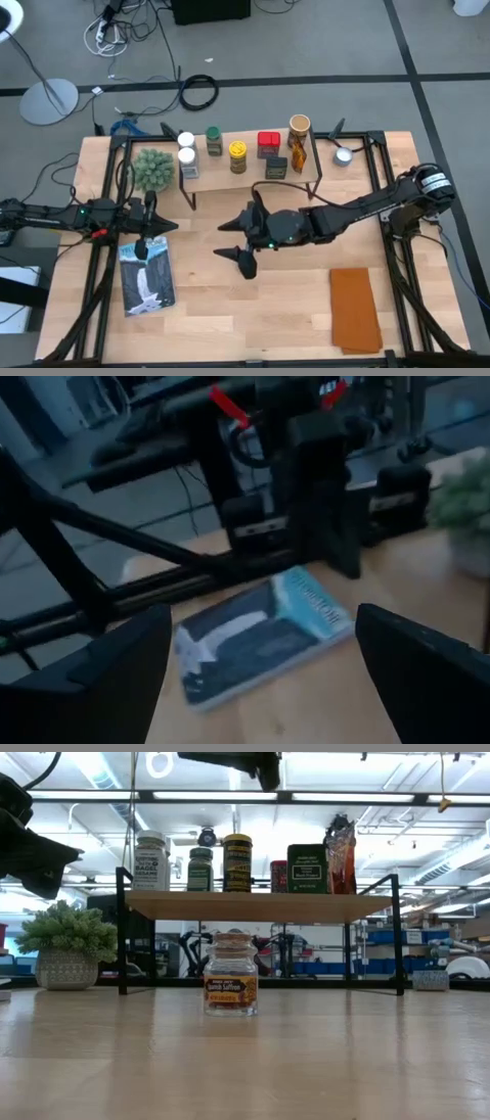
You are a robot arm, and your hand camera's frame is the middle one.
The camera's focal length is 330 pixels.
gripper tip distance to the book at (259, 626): 33.6 cm
